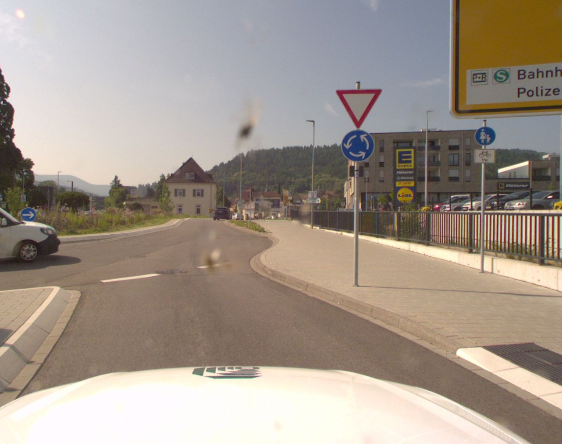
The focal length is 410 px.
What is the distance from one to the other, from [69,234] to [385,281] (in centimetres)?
1394

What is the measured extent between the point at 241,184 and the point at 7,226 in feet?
99.0

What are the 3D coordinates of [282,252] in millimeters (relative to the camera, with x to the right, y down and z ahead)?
(-75, 962, 13529)

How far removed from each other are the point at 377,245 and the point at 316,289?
8744 millimetres

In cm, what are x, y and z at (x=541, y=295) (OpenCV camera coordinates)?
(399, 114, 723)

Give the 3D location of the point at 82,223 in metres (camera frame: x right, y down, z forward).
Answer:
(-11.14, 0.10, 21.42)

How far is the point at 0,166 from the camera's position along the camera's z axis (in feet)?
190

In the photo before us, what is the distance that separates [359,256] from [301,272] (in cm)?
349

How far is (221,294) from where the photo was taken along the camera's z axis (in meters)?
7.09

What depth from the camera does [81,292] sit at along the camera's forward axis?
22.8 ft

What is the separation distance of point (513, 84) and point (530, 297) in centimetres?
323

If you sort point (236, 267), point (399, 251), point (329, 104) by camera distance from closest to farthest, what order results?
point (329, 104) < point (236, 267) < point (399, 251)

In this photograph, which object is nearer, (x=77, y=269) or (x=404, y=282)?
(x=404, y=282)

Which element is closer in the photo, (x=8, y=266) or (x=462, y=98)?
(x=462, y=98)

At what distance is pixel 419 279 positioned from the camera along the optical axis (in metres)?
8.54

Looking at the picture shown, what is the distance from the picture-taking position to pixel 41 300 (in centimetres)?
579

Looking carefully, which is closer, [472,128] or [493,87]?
[493,87]

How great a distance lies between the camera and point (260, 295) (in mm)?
7152

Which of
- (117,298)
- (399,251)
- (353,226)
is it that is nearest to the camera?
(117,298)

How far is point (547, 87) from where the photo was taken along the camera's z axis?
584 centimetres

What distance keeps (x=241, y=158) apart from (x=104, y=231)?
20.3 m

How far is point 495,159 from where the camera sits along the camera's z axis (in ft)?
31.8

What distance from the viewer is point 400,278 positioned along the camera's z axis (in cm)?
849
